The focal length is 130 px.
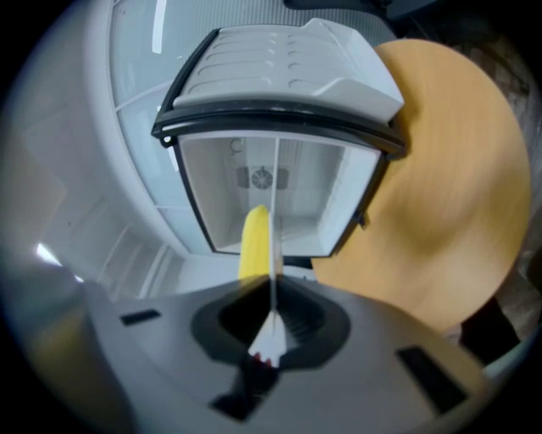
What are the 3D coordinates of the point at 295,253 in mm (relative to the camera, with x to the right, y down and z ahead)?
(76, 134, 424)

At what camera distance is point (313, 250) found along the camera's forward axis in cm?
43.5

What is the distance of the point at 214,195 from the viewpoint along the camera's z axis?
0.366 meters

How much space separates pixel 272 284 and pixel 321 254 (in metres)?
0.375

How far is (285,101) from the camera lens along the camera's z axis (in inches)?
5.44

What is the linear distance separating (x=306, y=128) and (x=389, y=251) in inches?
11.66

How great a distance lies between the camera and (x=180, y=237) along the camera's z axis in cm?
157.4

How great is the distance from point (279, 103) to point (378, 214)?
31.0 centimetres

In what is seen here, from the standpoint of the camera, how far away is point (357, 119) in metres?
0.143

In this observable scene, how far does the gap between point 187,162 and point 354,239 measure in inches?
18.92

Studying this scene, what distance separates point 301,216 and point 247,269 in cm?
45.1

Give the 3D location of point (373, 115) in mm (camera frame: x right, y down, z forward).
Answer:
(157, -154, 139)

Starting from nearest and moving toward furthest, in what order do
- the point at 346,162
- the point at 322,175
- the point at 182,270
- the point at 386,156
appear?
the point at 386,156, the point at 346,162, the point at 322,175, the point at 182,270

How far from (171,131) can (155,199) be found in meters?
1.485

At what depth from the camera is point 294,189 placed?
1.569 feet

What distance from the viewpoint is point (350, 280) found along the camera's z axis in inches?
13.51

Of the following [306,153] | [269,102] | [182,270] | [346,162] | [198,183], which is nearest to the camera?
[269,102]

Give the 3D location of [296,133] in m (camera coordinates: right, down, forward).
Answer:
(0.039, -0.130, 0.184)

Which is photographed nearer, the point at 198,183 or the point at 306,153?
the point at 198,183

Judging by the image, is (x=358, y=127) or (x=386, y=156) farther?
(x=386, y=156)

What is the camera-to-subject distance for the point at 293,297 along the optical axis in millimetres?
82

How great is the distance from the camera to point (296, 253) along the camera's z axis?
1.392ft

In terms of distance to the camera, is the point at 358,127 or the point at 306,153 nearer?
the point at 358,127
